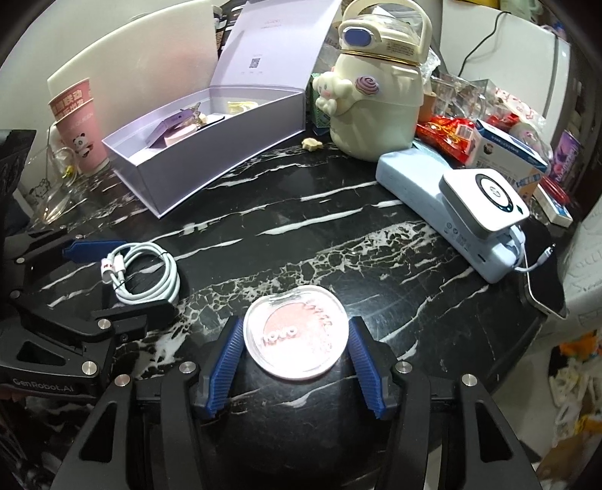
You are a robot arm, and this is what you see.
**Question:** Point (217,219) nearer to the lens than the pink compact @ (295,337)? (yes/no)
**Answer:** No

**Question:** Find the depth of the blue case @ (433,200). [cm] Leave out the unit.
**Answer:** 16.3

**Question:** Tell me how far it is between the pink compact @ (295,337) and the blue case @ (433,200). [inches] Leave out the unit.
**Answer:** 5.7

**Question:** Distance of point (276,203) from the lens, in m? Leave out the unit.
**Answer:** 0.197

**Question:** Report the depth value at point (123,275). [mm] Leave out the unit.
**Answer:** 149

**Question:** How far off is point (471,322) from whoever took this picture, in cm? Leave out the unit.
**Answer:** 12.2

